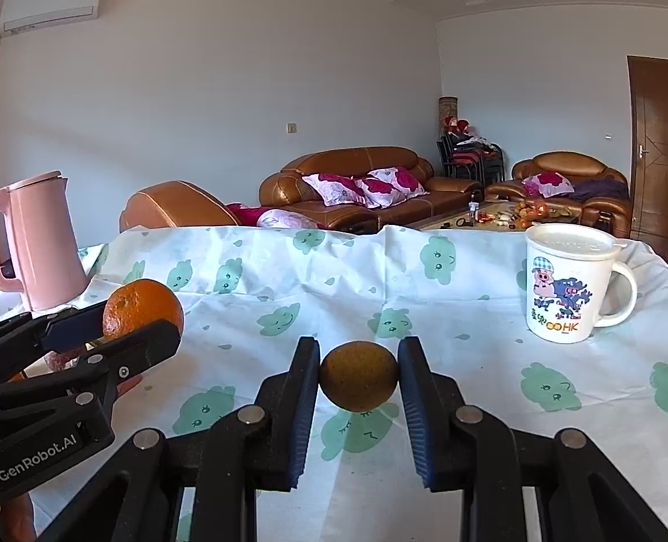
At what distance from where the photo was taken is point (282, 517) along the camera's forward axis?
6.22 inches

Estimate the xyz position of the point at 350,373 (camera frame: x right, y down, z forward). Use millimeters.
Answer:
(5, 34, 112)

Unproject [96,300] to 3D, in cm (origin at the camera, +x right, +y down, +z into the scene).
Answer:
(-35.7, 4.8, 43.9)

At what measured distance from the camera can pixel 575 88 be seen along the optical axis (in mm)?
2956

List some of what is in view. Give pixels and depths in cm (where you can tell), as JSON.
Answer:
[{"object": "white cartoon mug", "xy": [569, 283], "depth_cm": 25.4}, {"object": "table", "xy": [294, 275], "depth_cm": 46.1}, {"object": "pink kettle", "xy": [34, 240]}, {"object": "small brown-green round fruit", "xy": [359, 376], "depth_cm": 11.1}]

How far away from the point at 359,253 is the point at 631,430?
0.356 m

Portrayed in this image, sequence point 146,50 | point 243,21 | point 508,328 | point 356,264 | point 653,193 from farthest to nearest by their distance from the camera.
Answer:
point 653,193 > point 243,21 > point 146,50 > point 356,264 > point 508,328

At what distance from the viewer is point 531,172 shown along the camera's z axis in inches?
131.17

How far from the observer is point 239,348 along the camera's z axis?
1.089 feet

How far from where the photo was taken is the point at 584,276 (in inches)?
9.66

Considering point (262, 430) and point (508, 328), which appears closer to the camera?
point (262, 430)

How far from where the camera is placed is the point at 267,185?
282.6 cm

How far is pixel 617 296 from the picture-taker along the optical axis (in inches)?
10.38

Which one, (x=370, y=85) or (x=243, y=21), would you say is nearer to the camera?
(x=243, y=21)

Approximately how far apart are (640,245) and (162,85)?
2.847 metres

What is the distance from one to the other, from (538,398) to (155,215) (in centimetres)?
155.7

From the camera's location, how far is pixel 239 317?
39.5 cm

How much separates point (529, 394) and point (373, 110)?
3827 mm
